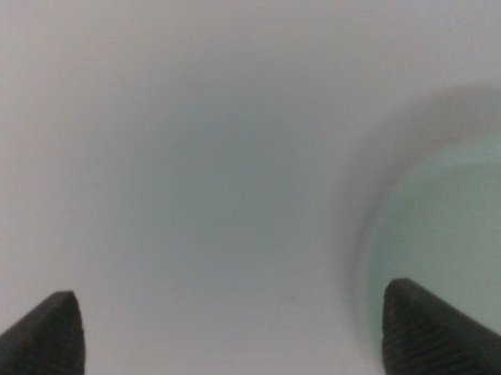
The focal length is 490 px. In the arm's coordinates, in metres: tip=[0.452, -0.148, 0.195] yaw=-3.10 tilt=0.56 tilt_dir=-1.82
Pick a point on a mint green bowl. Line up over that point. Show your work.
Mint green bowl: at (484, 240)
Spot straight below the gripper: (184, 295)
Gap right in the image ≈ 0.188 m
Gap up in the image ≈ 0.024 m
Image right, in the arm's axes = (cos(yaw), sin(yaw)) = (cos(-3.10), sin(-3.10)) = (-0.999, -0.042)
Image up, in the arm's axes = (-sin(yaw), cos(yaw)) = (0.042, -0.999)
Move = gap right × image right + gap up × image up = 0.188 × (-0.999, -0.042) + 0.024 × (0.042, -0.999) = (-0.187, -0.032) m
Goal = tip + move = (0.452, -0.148) + (-0.187, -0.032) = (0.265, -0.180) m
Distance to move = √((-0.187)² + (-0.032)²) = 0.190 m
Lined up before moving (within 0.02 m)? 0.190 ≥ 0.02, so no
